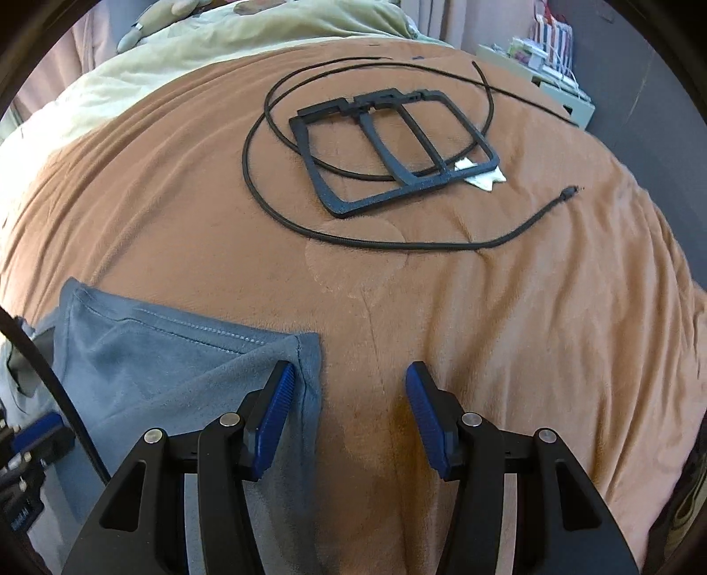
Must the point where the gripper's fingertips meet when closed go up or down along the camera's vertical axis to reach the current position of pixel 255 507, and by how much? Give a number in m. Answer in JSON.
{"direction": "down", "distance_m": 0.062}

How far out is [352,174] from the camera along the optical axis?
145mm

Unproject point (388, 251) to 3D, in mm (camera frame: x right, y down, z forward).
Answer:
(19, -23, 132)

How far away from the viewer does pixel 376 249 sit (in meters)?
0.133

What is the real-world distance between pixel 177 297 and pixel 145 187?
10.6 centimetres

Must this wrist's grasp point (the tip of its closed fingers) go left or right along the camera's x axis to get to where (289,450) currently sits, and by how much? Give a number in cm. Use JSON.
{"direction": "left", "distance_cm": 2.7}

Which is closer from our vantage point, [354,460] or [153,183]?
[354,460]

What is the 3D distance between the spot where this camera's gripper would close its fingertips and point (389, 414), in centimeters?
2.8

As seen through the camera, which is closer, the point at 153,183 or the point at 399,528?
the point at 399,528

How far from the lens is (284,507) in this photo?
0.097m

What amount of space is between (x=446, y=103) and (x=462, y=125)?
2.6 cm

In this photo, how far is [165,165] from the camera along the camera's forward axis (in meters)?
0.157

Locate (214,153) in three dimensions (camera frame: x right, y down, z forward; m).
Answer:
(-0.096, -0.103, 0.158)

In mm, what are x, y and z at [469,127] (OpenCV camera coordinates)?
(85, -121, 152)

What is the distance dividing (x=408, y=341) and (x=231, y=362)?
0.081 meters

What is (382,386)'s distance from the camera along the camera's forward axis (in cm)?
11.5

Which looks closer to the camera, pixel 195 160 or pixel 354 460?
pixel 354 460

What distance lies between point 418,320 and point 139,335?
5.95 inches

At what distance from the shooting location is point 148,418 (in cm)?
10.4

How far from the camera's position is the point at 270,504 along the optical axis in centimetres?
9.7

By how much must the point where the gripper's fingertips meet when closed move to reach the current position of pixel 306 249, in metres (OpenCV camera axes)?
(-0.022, -0.061, 0.005)

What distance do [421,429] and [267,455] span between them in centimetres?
5.3

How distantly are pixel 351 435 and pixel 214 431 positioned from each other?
0.206 ft

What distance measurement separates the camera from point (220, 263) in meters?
0.132

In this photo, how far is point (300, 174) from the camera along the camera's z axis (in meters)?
0.149
